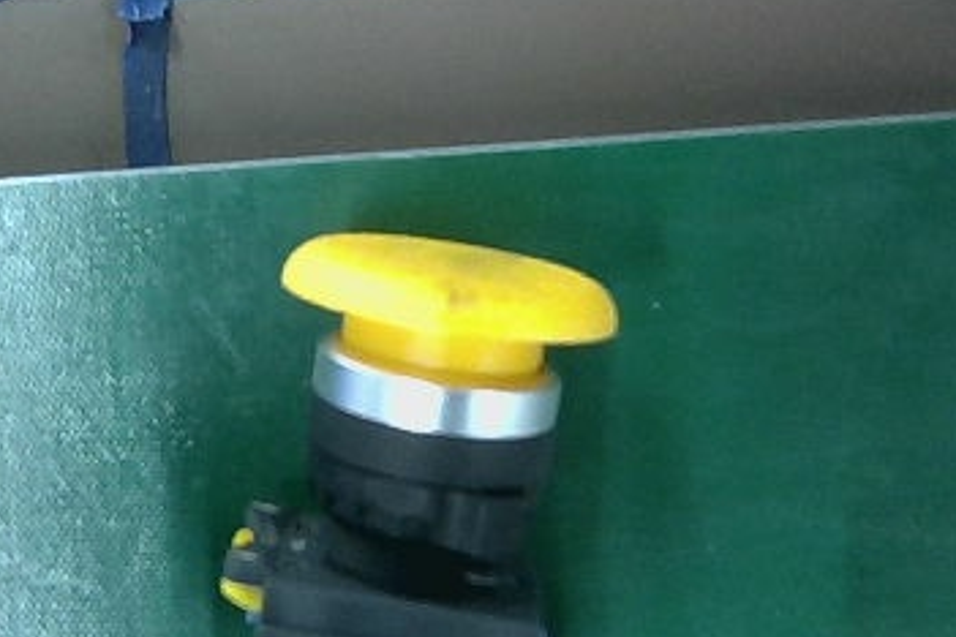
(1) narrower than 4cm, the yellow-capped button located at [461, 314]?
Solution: Yes
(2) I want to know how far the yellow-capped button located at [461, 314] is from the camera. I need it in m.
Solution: 0.157m
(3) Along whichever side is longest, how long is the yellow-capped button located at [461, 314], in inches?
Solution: 1.7in
